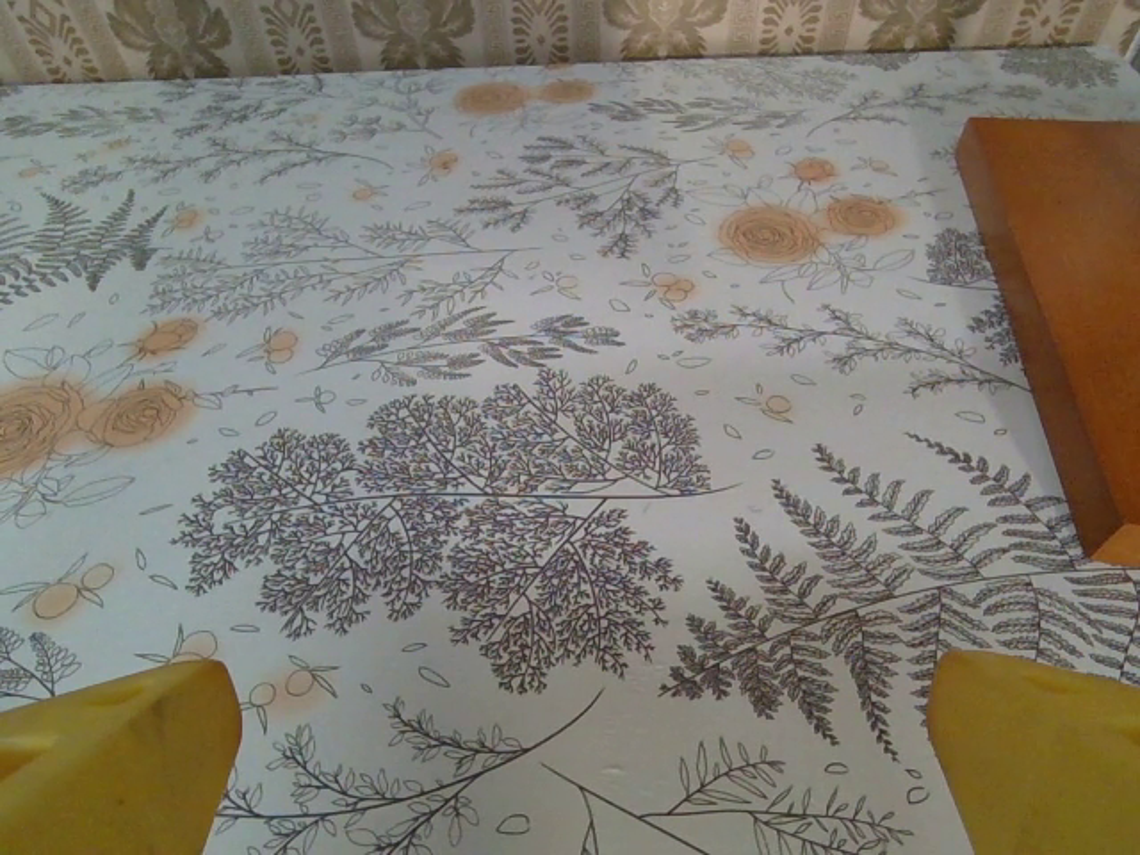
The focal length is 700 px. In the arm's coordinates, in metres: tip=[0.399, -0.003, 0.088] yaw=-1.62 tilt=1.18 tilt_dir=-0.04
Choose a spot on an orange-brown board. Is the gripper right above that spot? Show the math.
Orange-brown board: at (1069, 268)
Where the gripper would land: (598, 826)
Offset right in the picture ≈ 0.169 m
Offset up in the picture ≈ 0.161 m
Picture right, in the arm's axes = (cos(yaw), sin(yaw)) = (cos(-1.62), sin(-1.62)) = (-0.049, -0.999)
Picture up, in the arm's axes = (-sin(yaw), cos(yaw)) = (0.999, -0.049)
Move = offset right · picture right + offset up · picture up = 0.169 · (-0.049, -0.999) + 0.161 · (0.999, -0.049) = (0.153, -0.177) m
Goal = tip + move = (0.399, -0.003) + (0.153, -0.177) = (0.552, -0.180) m
Distance to move = √(0.153² + (-0.177)²) = 0.234 m
Lined up (within 0.02 m)? 0.234 ≥ 0.02, so no
